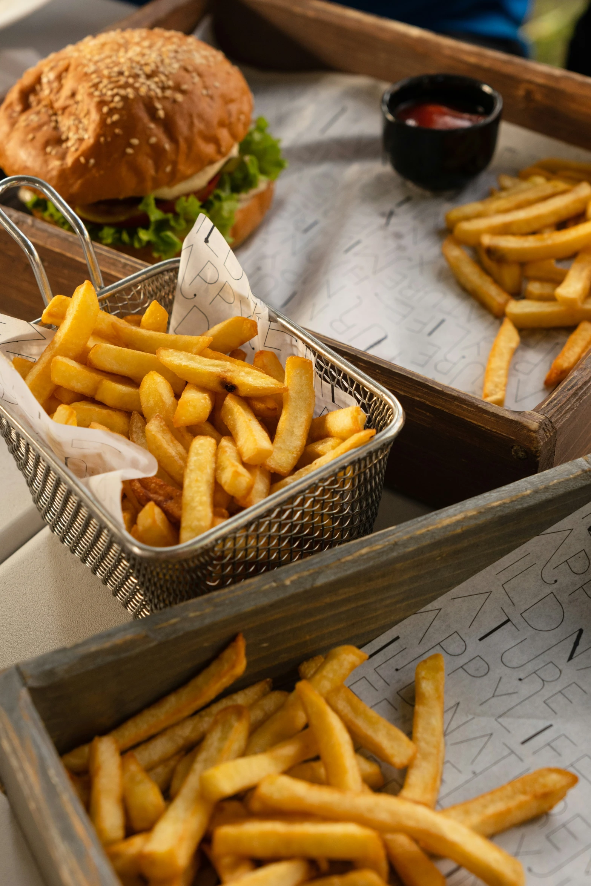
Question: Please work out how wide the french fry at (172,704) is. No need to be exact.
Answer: 1 centimeter

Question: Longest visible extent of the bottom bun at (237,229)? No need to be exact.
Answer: 11 centimeters

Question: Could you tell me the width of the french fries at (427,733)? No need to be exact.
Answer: 1 centimeter

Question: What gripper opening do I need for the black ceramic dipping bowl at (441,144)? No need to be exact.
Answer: 6 centimeters

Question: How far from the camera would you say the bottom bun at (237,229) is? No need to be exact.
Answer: 60 centimeters

